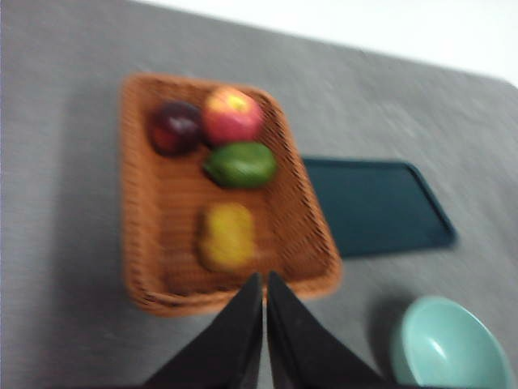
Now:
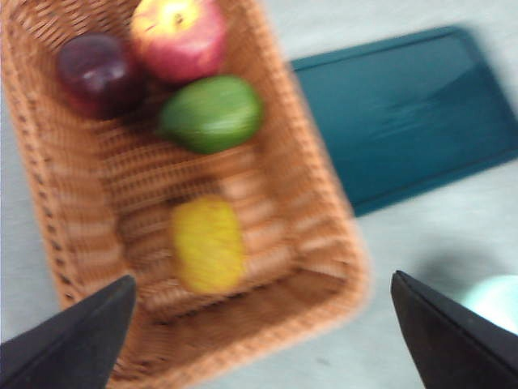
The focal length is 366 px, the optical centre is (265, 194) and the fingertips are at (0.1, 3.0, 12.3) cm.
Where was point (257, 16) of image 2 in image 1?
[283, 121]
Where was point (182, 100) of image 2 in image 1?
[229, 148]
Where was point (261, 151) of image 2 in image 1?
[268, 198]
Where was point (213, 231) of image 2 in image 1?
[237, 219]
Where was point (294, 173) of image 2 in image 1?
[292, 208]
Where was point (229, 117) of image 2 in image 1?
[257, 163]
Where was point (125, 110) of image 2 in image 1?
[184, 154]
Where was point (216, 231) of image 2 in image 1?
[239, 220]
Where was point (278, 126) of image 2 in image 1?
[285, 178]
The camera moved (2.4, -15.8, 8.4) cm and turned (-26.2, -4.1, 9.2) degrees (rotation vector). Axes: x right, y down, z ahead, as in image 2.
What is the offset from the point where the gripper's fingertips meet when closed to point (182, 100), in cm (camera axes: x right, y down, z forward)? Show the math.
In image 1: (229, 148)
Lens distortion: small
Corrected for the turn = (229, 148) rotated by (26.2, 4.1, -9.2) degrees = (228, -39)
Parallax in y = -39 − 100 = -139 px
Pixels from centre = -39 − 194 = -233 px
Depth = (focal length × move down − pixels from centre × move ahead) / parallax = (366 × (-15.8) − (-233) × 8.4) / (-139) = (-5782.8 − (-1957.2)) / (-139) = -3825.6 / (-139) = 27.5 cm
Right of the camera = (x − centre x) × depth / focal length = (182 − 265) × 27.5 / 366 = -6.2 cm
Down from the camera = (y − centre y) × depth / focal length = (100 − 194) × 27.5 / 366 = -7.1 cm
From the fingertips = (right, down, depth) − fingertips = (-6.2, -7.1, 27.5) − (0.1, 3.0, 12.3) = (-6.3, -10.1, 15.2) cm
If I closed now, would that point be between the fingertips? no
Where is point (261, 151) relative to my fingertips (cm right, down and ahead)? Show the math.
In image 1: (268, 198)
Lens distortion: small
Corrected for the turn = (268, 198) rotated by (26.2, 4.1, -9.2) degrees = (282, 16)
Parallax in y = 16 − 151 = -135 px
Pixels from centre = 16 − 194 = -178 px
Depth = (focal length × move down − pixels from centre × move ahead) / parallax = (366 × (-15.8) − (-178) × 8.4) / (-135) = (-5782.8 − (-1495.2)) / (-135) = -4287.6 / (-135) = 31.8 cm
Right of the camera = (x − centre x) × depth / focal length = (261 − 265) × 31.8 / 366 = -0.3 cm
Down from the camera = (y − centre y) × depth / focal length = (151 − 194) × 31.8 / 366 = -3.7 cm
From the fingertips = (right, down, depth) − fingertips = (-0.3, -3.7, 31.8) − (0.1, 3.0, 12.3) = (-0.4, -6.7, 19.5) cm
If I closed now, would that point be between the fingertips? no
